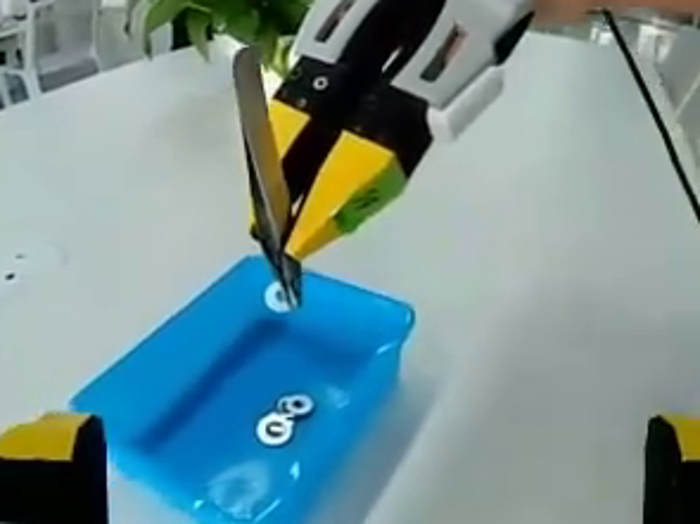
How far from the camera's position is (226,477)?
248 millimetres

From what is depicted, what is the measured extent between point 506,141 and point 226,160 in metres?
0.373

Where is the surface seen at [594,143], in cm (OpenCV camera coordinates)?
(35.6, -16.6, 65.3)

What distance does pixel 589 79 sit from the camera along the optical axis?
99.0 cm

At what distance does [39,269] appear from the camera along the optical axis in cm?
39.4

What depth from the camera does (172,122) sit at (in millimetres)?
708

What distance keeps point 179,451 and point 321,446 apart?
9.5 centimetres

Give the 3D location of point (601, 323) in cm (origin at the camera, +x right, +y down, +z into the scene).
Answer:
(19.0, 5.2, 34.8)

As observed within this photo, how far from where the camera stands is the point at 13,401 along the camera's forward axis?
0.273m

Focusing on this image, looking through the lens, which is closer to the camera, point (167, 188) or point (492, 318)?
point (492, 318)

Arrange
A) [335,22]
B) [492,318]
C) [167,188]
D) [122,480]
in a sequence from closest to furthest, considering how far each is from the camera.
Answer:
[335,22]
[122,480]
[492,318]
[167,188]

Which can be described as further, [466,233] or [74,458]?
[466,233]

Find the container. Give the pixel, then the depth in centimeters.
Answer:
(174,446), 26.1 centimeters

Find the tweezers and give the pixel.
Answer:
[264, 169]

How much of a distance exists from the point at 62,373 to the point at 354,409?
0.205 metres

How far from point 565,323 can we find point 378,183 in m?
0.252

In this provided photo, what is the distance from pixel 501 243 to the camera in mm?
442

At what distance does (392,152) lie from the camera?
16.0 centimetres

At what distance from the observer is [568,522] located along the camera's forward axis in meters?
0.220
